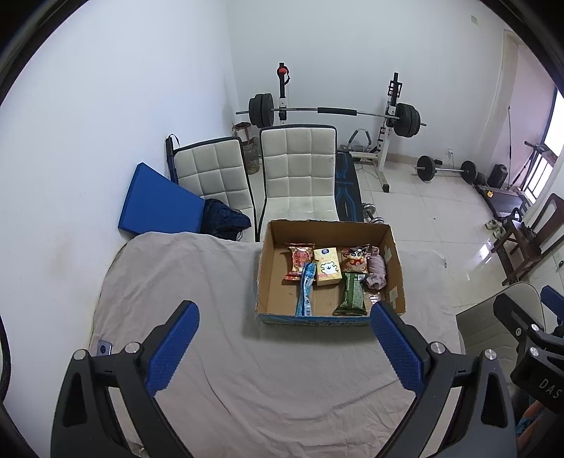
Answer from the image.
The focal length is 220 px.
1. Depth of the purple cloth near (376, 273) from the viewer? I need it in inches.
About 20.5 inches from the camera.
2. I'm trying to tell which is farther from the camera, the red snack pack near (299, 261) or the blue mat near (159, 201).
My answer is the blue mat.
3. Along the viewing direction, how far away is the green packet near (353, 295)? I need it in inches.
I'd estimate 19.3 inches.
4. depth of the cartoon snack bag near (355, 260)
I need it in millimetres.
Approximately 534 millimetres.
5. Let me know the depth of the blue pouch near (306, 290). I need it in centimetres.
It's roughly 52.5 centimetres from the lens.
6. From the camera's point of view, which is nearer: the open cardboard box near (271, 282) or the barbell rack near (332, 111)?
Closer: the open cardboard box
